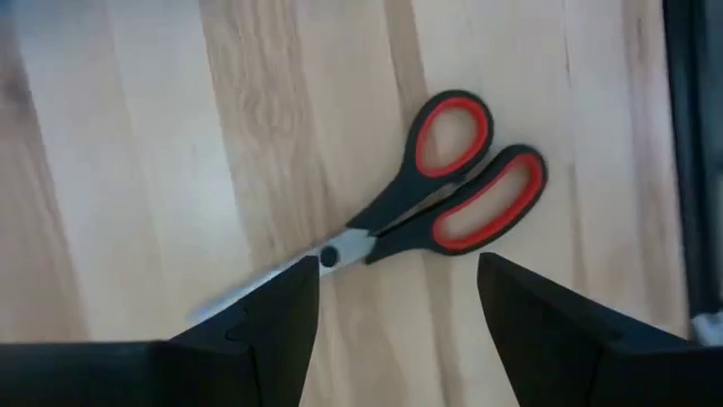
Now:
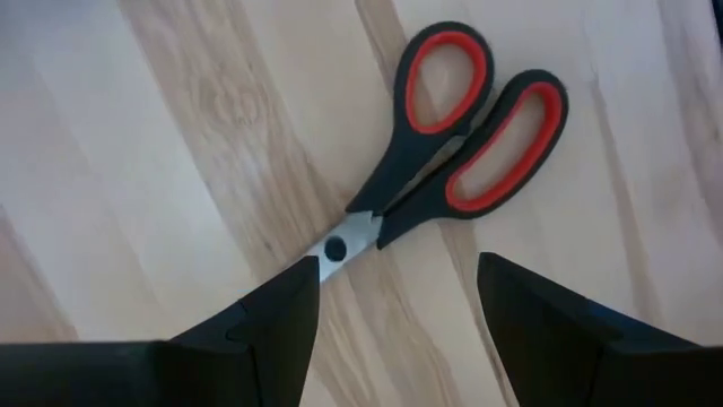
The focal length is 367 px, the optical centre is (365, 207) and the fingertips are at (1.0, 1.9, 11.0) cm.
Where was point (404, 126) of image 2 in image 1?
[411, 164]
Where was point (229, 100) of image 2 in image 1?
[270, 110]
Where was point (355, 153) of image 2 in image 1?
[364, 178]
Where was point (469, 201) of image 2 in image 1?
[451, 240]
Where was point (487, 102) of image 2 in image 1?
[482, 161]
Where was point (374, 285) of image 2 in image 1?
[355, 296]
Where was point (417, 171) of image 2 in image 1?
[413, 204]
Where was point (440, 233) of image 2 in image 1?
[421, 262]
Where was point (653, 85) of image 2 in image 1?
[618, 179]
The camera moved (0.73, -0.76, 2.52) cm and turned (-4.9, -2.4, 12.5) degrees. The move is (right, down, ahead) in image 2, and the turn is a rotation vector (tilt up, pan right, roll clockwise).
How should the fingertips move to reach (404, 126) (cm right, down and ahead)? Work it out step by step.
Match in image 1: (411, 164)
Lens distortion: small
Corrected for the turn = (411, 164) rotated by (4.9, 2.4, -12.5) degrees = (413, 121)
Shift in x = 413 - 404 = 9 px, too small to triangulate
Estimated depth ≈ 15.7 cm
Right of the camera = (x - centre x) · depth / focal length = (404 - 365) · 15.7 / 367 = 1.7 cm
Down from the camera = (y - centre y) · depth / focal length = (126 - 207) · 15.7 / 367 = -3.5 cm
Offset = (right, down, depth) - fingertips = (1.7, -3.5, 15.7) - (1.0, 1.9, 11.0) = (0.7, -5.4, 4.7) cm
Between the fingers? no
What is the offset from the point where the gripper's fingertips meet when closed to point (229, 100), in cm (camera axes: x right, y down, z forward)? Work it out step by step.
Match in image 1: (270, 110)
Lens distortion: small
Corrected for the turn = (270, 110) rotated by (4.9, 2.4, -12.5) degrees = (262, 99)
Shift in x = 262 - 229 = 33 px
Pixels from centre = 262 - 365 = -103 px
Depth = (focal length · move right - pixels from centre · move ahead) / shift = (367 · 0.73 - (-103) · 2.52) / 33 = (267.91 - (-259.56)) / 33 = 527.47 / 33 = 16.0 cm
Right of the camera = (x - centre x) · depth / focal length = (229 - 365) · 16.0 / 367 = -5.9 cm
Down from the camera = (y - centre y) · depth / focal length = (100 - 207) · 16.0 / 367 = -4.7 cm
Offset = (right, down, depth) - fingertips = (-5.9, -4.7, 16.0) - (1.0, 1.9, 11.0) = (-6.9, -6.6, 5.0) cm
Between the fingers? no
